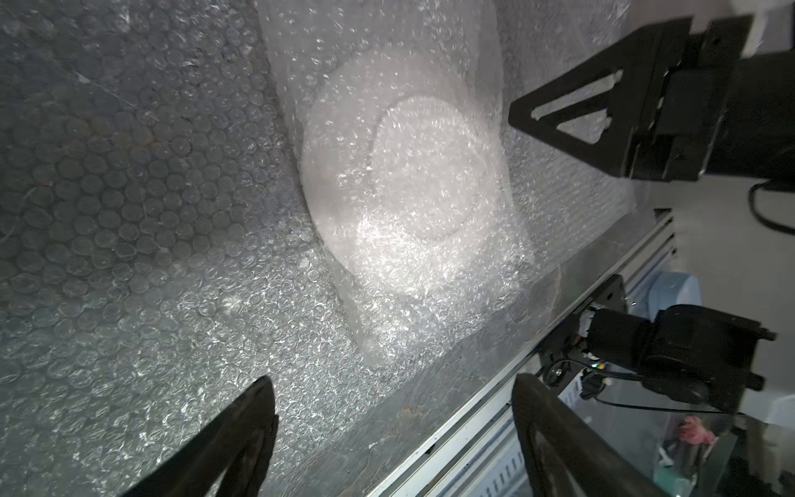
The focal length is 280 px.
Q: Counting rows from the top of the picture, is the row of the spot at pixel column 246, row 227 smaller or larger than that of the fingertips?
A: smaller
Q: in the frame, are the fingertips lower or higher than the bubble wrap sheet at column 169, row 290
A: lower
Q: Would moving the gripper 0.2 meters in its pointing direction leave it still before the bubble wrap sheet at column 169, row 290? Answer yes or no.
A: no
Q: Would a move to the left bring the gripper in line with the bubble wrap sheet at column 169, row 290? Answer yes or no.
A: yes
